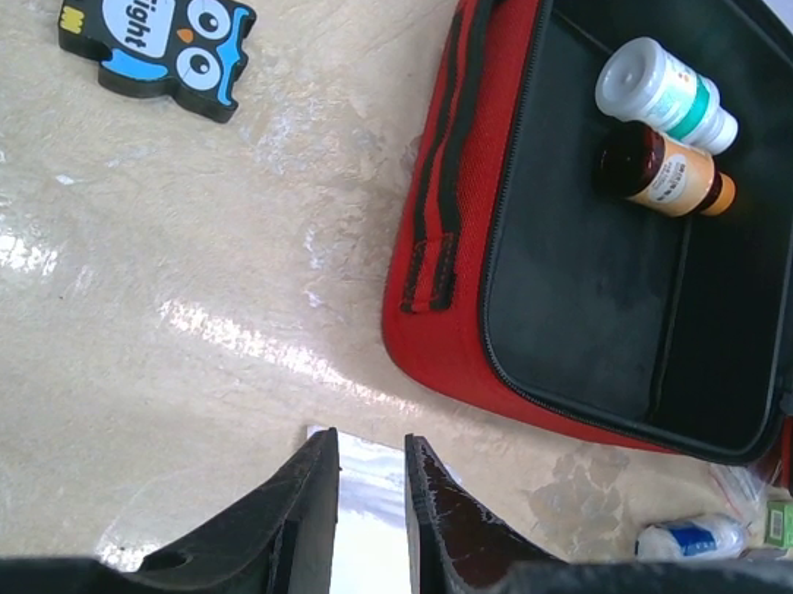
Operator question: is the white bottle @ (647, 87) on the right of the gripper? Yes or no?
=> Yes.
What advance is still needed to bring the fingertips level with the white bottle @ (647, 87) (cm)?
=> About 25.0 cm.
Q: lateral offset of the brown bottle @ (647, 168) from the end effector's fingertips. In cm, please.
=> Right 15.1 cm.
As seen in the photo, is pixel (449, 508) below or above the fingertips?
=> Below.
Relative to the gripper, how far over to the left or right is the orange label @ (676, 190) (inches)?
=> Right 6.9 in.
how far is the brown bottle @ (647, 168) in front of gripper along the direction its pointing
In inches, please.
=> About 8.4 in.
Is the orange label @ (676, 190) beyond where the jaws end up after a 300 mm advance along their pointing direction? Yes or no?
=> No.
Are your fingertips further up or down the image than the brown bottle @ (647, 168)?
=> Down.
